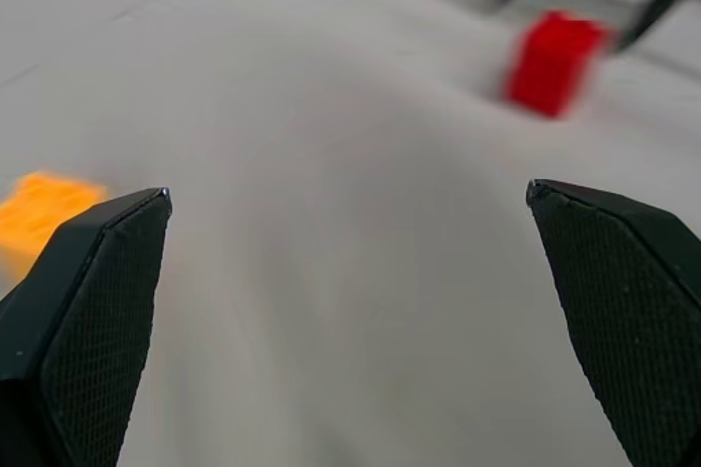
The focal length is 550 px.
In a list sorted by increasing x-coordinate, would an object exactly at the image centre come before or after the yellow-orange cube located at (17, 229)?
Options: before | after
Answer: after
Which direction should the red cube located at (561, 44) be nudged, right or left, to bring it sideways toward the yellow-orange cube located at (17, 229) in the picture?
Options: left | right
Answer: left
